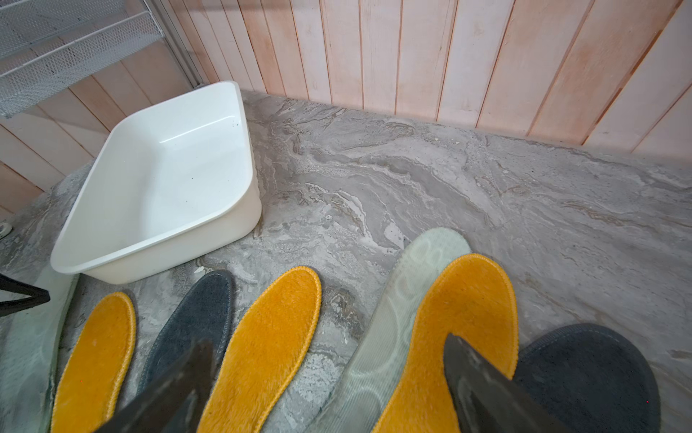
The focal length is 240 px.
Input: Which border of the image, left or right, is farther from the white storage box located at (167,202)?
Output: right
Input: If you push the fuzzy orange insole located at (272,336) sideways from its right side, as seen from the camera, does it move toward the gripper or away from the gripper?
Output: away from the gripper
